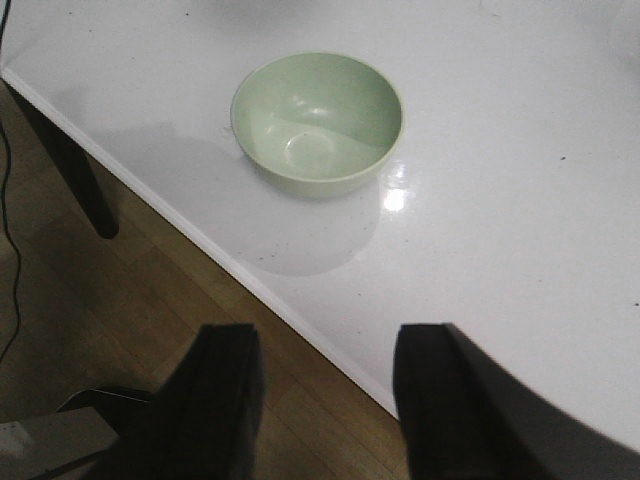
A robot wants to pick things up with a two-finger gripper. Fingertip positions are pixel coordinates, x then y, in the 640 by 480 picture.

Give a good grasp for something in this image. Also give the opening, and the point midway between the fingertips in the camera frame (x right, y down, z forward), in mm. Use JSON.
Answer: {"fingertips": [[356, 141], [427, 149]], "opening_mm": 58, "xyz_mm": [61, -67, 398]}

